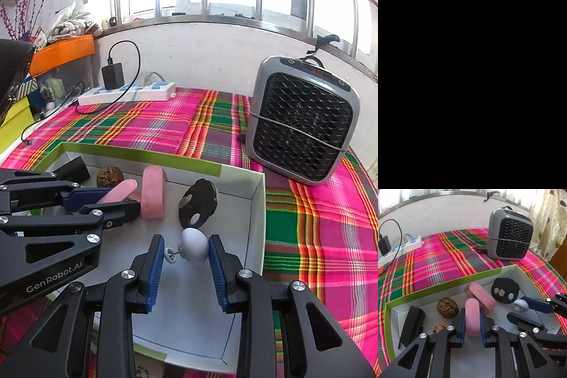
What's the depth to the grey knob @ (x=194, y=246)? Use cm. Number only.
10.5
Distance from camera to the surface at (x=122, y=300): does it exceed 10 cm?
Nope
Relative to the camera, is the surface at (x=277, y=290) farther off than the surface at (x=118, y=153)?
Nope
